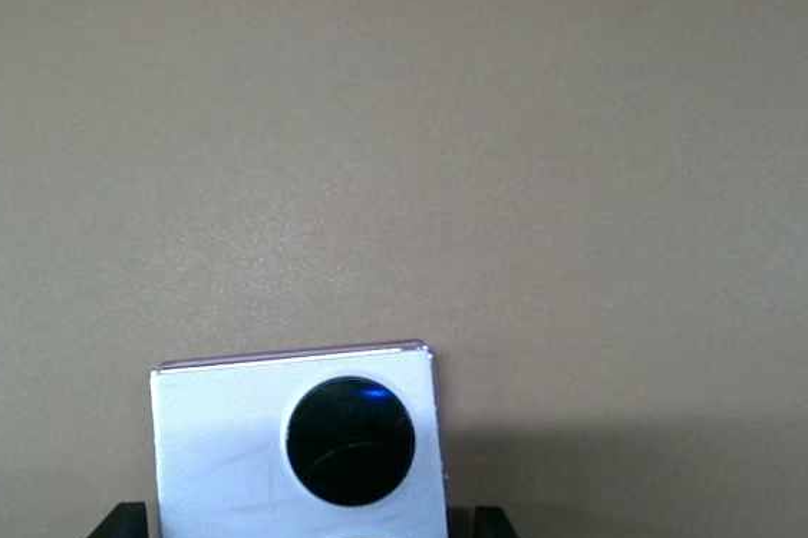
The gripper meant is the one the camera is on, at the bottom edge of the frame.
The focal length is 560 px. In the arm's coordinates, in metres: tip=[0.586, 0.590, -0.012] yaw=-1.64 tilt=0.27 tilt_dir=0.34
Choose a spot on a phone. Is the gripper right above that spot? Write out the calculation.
Phone: at (227, 517)
Where the gripper would land: (315, 519)
Error right in the image ≈ -0.018 m
Error up in the image ≈ 0.007 m
Image right, in the arm's axes = (cos(yaw), sin(yaw)) = (cos(-1.64), sin(-1.64)) = (-0.069, -0.998)
Image up, in the arm's axes = (-sin(yaw), cos(yaw)) = (0.998, -0.069)
Move = error right · image right + error up · image up = -0.018 · (-0.069, -0.998) + 0.007 · (0.998, -0.069) = (0.008, 0.017) m
Goal = tip + move = (0.586, 0.590) + (0.008, 0.017) = (0.594, 0.607) m
Distance to move = √(0.008² + 0.017²) = 0.019 m
Lined up (within 0.02 m)? 0.019 < 0.02, so yes
